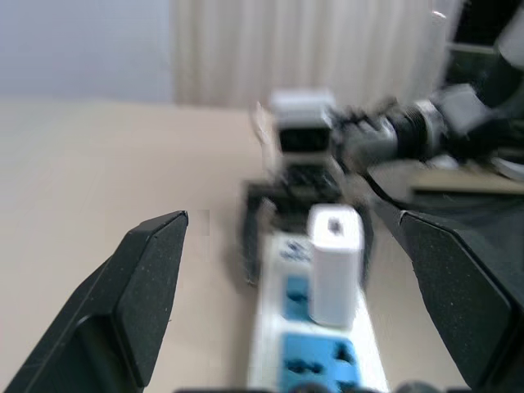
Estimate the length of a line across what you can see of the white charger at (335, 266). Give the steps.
True size ≈ 2.4 cm
Opposite edges: (312, 266), (361, 266)
Size in pixels = 361 - 312 = 49 px
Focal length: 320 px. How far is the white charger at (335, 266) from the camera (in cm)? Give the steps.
Depth = focal length · true size / size in pixels = 320 · 2.4 / 49 = 15.7 cm
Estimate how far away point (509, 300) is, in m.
0.061
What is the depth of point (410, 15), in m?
1.336
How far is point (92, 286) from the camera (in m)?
0.064
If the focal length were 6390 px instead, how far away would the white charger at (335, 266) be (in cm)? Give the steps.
Depth = focal length · true size / size in pixels = 6390 · 2.4 / 49 = 313.0 cm
